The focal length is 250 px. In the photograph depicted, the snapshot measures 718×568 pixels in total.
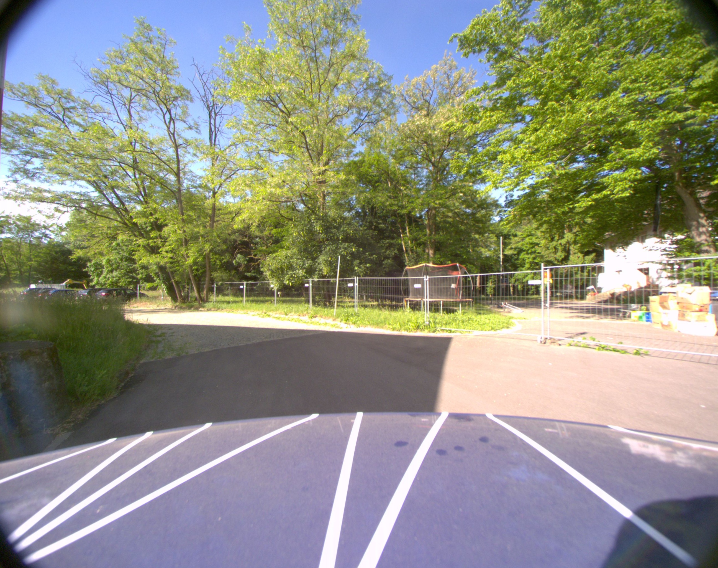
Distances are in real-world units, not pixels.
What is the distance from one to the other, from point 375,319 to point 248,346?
490cm

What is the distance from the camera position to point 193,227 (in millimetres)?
20002

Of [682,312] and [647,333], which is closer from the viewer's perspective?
[682,312]

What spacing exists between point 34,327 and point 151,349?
229 centimetres

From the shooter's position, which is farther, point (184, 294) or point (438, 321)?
point (184, 294)

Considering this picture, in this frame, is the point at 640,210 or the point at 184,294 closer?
the point at 640,210

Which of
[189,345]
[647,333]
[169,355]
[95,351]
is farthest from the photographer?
[647,333]

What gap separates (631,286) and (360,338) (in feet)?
110

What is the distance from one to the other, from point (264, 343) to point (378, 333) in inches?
156

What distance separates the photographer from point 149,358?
5.92 metres

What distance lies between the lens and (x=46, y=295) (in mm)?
6727

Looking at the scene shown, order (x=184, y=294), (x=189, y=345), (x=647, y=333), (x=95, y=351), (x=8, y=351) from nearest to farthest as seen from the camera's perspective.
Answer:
(x=8, y=351) < (x=95, y=351) < (x=189, y=345) < (x=647, y=333) < (x=184, y=294)

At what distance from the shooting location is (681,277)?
9812 mm

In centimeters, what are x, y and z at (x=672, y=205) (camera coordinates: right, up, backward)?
(1429, 372, -1153)

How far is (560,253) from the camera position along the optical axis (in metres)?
32.3

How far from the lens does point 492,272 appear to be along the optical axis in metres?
67.0

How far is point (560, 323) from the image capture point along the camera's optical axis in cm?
1168

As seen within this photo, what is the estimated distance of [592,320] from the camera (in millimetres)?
13631

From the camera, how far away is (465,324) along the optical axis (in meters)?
10.0

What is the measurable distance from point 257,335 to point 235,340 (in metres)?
0.92

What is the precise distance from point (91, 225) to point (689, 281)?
123 feet

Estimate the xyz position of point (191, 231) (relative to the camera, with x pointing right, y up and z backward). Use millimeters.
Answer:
(-11014, 3609, -16483)

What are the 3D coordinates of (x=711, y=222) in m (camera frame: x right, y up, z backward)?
(13.16, 2.42, -9.46)
